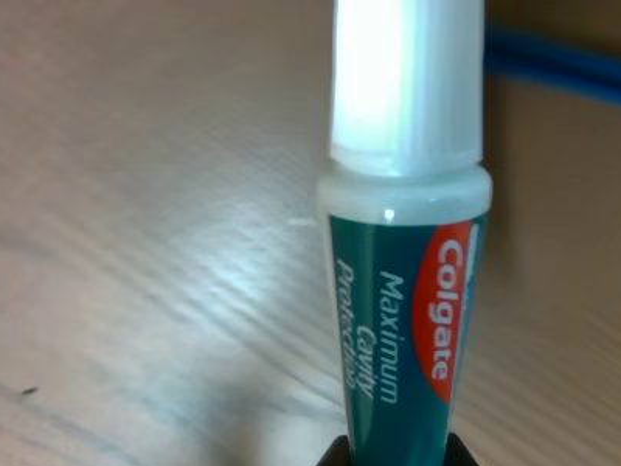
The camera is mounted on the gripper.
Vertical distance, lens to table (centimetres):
18.1
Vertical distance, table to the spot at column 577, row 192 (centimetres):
0.0
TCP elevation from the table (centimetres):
10.4
